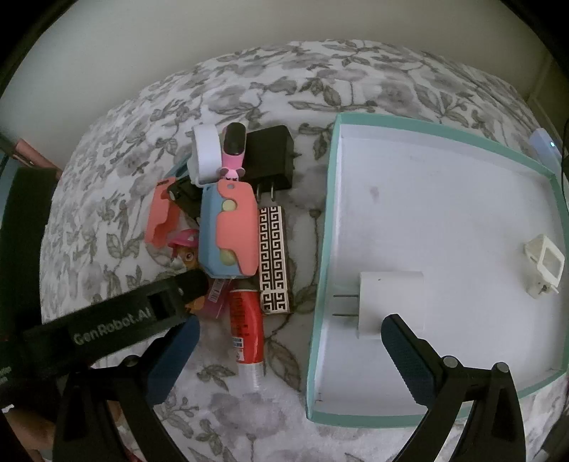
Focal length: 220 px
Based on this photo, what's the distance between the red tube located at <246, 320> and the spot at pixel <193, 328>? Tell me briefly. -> Somewhere around 0.049 metres.
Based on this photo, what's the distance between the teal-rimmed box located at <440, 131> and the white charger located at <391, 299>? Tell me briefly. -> Somewhere around 0.157 metres.
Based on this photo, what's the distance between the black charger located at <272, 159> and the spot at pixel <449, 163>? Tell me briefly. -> Somewhere around 0.164 metres.
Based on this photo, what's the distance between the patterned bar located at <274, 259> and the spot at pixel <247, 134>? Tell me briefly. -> Somewhere around 0.113 metres.
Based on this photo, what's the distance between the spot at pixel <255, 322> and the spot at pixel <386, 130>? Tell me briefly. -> Somewhere around 0.191 metres.
